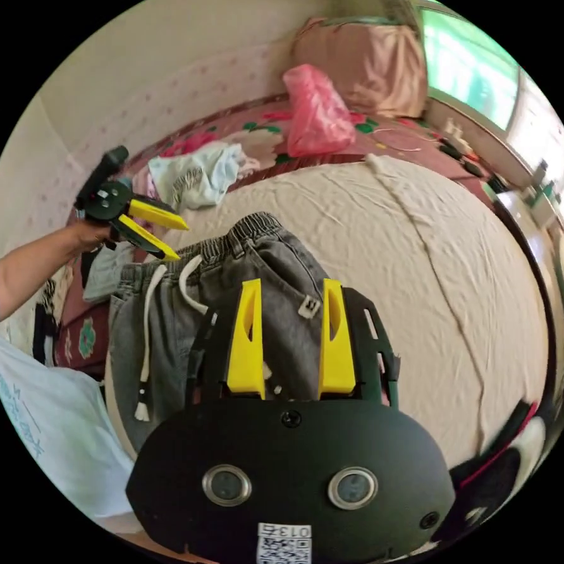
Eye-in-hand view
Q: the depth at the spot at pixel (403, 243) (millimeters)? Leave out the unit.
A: 288
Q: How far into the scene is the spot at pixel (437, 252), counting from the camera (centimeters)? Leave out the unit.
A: 26.6
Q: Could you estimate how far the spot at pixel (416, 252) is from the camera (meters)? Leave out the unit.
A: 0.276
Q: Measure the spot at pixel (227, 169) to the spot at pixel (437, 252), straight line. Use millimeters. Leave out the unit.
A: 552
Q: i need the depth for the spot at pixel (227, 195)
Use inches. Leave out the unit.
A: 16.1
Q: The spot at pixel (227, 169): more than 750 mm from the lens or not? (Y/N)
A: N
